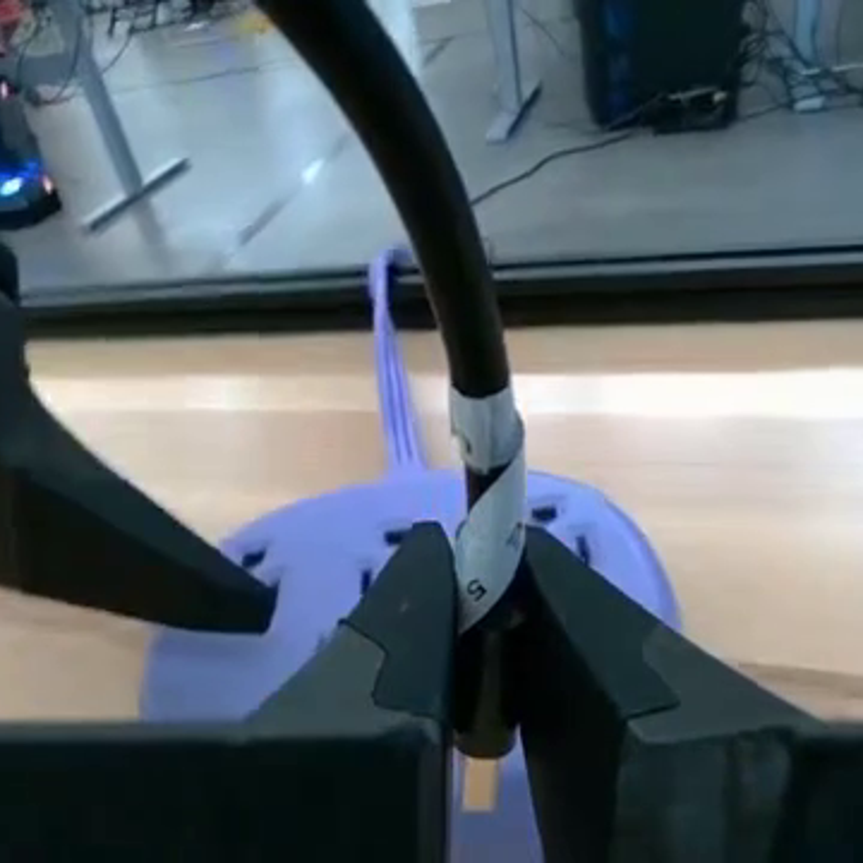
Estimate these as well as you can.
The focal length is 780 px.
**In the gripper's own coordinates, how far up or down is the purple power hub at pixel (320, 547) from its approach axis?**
Down 0.032 meters

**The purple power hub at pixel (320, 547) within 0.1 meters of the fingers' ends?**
Yes

